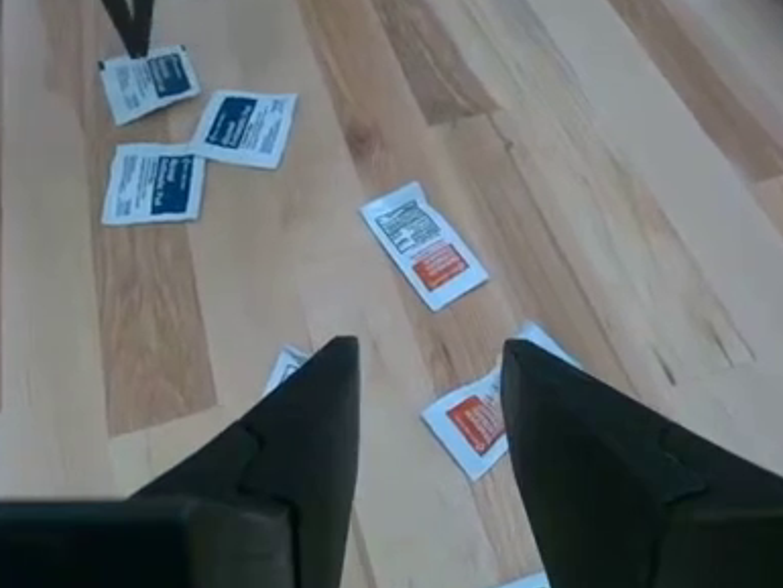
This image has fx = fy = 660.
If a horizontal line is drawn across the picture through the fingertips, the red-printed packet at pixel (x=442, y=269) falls above it.
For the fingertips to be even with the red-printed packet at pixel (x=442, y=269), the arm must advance 18.1 centimetres.
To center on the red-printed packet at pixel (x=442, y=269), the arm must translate right.
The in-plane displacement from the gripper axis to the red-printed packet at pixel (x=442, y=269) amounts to 2.2 centimetres right and 5.8 centimetres down.
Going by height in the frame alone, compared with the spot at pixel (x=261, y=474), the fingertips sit higher.
